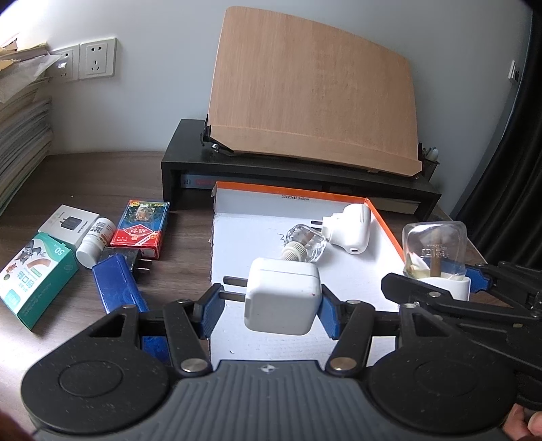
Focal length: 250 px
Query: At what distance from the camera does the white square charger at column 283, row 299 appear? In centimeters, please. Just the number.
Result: 12.5
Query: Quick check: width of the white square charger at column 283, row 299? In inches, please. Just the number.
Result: 1.5
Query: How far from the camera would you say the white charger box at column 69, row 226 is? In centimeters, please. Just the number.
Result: 23.9
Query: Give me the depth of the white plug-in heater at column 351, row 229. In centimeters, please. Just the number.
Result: 31.2
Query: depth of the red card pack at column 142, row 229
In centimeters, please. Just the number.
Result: 27.4
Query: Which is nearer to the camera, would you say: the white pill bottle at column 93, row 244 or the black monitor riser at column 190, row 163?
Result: white pill bottle
